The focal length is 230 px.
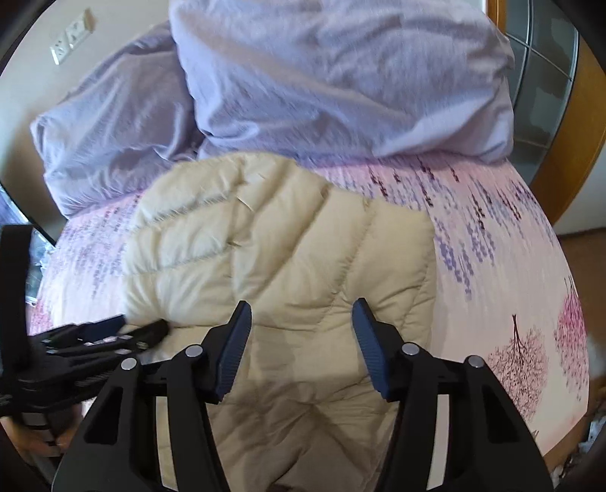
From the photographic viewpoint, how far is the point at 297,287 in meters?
0.134

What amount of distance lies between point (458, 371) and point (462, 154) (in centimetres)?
44.0

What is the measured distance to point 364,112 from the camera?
0.282m

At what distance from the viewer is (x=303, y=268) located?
138 millimetres

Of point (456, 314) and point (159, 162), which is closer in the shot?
point (456, 314)

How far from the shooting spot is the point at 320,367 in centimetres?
11.8

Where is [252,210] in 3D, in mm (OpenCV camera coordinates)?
(-35, -25, 155)

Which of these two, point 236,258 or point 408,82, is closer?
point 236,258

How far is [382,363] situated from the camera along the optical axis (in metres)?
0.074

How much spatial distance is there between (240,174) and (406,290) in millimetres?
141

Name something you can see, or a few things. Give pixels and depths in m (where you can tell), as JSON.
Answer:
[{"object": "wooden-framed glass panel", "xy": [545, 67]}, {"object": "white socket plate", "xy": [71, 35]}, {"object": "bed", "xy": [492, 242], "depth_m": 0.254}]

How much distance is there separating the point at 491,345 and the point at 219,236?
0.306m

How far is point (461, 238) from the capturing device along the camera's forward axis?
26.4cm

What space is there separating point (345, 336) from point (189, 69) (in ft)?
1.328

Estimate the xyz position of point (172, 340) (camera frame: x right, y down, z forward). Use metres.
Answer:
(-0.101, 0.072, 0.148)

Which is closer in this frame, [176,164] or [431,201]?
[431,201]

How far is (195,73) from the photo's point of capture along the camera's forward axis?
9.89 inches

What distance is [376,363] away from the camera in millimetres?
79
